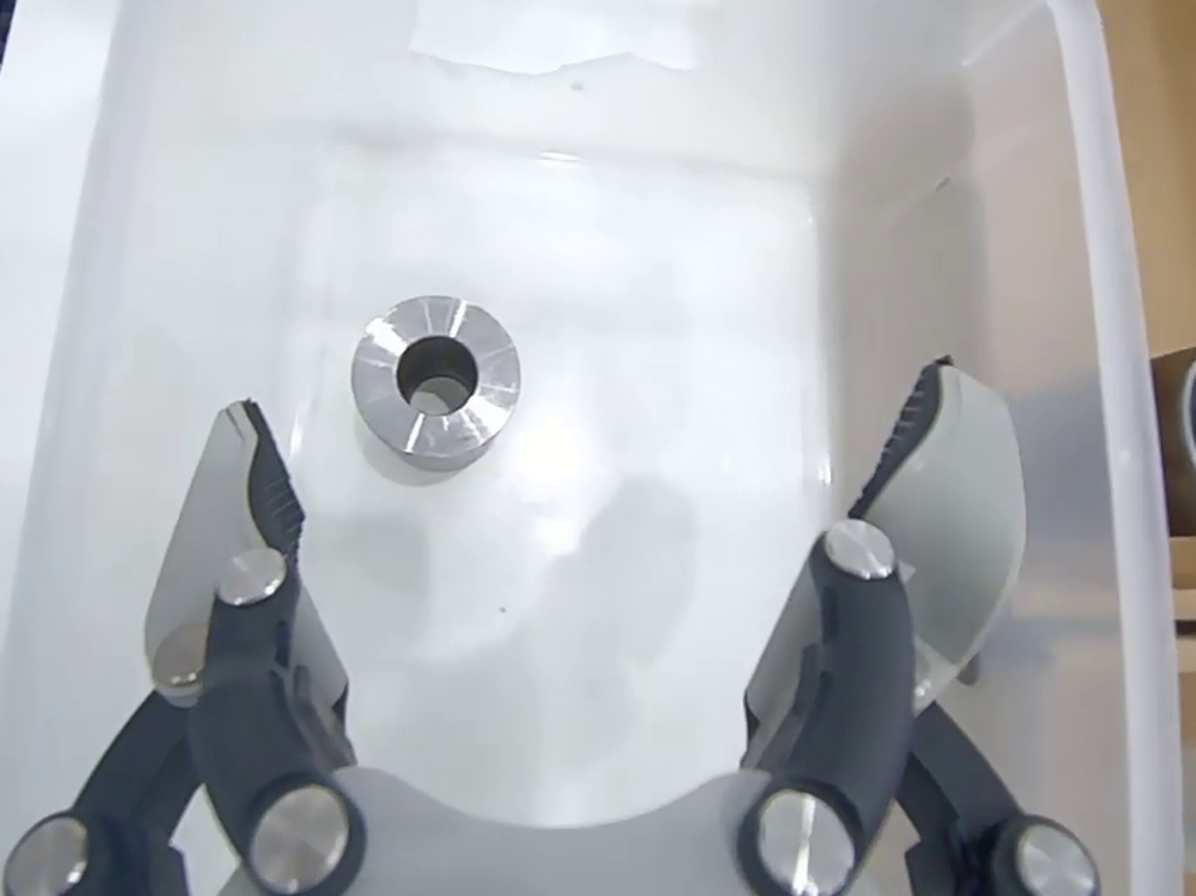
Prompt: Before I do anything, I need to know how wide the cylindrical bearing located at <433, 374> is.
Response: 3.7 cm

